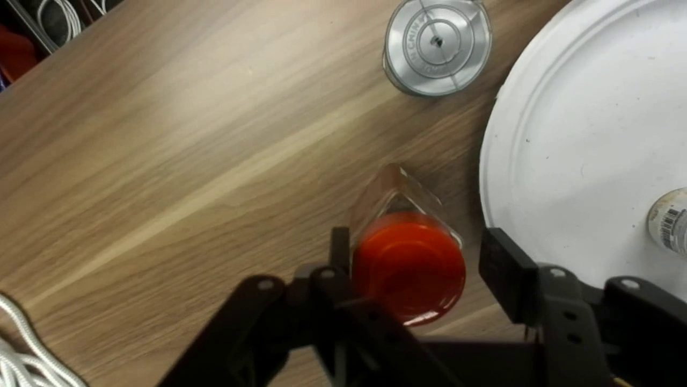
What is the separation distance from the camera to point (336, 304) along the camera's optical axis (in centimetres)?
10.1

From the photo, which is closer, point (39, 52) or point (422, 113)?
point (422, 113)

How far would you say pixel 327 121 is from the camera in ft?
0.799

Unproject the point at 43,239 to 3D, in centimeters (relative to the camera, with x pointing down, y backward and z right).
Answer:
(3.2, -28.3, -21.7)

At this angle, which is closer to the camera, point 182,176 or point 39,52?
point 182,176

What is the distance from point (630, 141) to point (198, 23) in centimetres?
26.4

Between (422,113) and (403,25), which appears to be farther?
(422,113)

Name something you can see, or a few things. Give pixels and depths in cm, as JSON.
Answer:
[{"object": "plate", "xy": [585, 161], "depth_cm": 23.5}]

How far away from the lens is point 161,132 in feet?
0.836

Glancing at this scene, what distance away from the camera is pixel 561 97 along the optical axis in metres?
0.225

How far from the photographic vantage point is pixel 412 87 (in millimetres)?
172

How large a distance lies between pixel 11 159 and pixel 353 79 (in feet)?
0.788

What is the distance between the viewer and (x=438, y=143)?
0.241 m

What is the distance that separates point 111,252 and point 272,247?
0.384ft

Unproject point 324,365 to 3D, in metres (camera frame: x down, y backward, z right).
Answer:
(0.050, -0.117, -0.006)

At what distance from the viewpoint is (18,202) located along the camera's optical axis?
0.910 ft

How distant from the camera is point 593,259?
249 millimetres

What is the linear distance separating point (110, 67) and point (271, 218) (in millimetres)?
138
